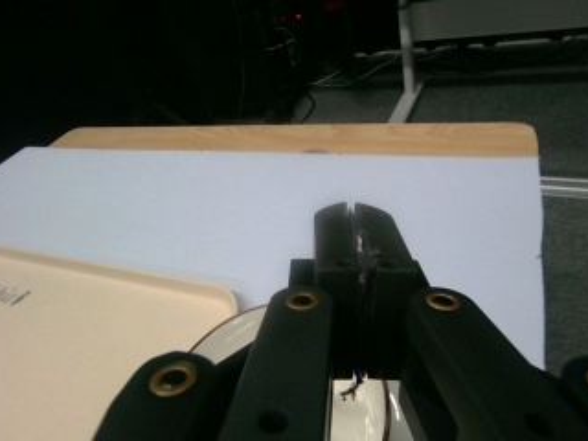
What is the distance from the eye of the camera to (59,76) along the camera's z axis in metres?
1.306

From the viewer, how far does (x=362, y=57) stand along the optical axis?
2.148m

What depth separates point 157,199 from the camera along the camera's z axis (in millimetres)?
483

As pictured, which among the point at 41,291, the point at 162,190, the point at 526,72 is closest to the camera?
the point at 41,291

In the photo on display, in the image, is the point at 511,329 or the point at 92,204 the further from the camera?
the point at 92,204

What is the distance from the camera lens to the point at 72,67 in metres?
1.345

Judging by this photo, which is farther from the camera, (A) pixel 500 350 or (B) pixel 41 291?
(B) pixel 41 291

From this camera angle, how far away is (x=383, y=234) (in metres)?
0.092

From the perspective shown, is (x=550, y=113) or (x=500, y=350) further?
(x=550, y=113)

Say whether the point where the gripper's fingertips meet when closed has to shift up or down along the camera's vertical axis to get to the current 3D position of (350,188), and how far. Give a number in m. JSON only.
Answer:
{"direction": "up", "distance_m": 0.041}

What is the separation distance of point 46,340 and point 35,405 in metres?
0.061

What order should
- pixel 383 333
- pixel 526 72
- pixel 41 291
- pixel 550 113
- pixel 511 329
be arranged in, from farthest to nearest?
pixel 526 72, pixel 550 113, pixel 41 291, pixel 511 329, pixel 383 333

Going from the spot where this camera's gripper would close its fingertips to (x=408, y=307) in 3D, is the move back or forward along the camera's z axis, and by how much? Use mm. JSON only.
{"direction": "back", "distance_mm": 38}

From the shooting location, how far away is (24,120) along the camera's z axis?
1221mm

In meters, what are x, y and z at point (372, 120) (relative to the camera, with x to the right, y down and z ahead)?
(0.338, -0.431, 1.706)

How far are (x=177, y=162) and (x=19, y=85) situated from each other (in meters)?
0.984

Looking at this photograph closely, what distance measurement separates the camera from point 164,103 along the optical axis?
1.695 meters

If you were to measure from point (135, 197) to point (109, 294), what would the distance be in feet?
0.515

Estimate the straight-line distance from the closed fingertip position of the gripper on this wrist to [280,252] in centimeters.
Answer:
25.5

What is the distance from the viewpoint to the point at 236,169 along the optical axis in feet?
1.602

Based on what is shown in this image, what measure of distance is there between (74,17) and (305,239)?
1375mm

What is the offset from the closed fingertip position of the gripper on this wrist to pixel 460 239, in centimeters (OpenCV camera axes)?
(12.4, 0.7, 21.1)

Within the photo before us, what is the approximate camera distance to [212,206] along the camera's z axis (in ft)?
1.459

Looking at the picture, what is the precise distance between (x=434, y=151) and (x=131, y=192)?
0.372m

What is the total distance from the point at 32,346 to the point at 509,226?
41.9 centimetres

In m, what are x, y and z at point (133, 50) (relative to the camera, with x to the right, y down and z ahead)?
(-0.608, -0.644, 1.527)

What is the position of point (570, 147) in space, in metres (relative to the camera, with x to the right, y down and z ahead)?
(0.907, -0.238, 1.265)
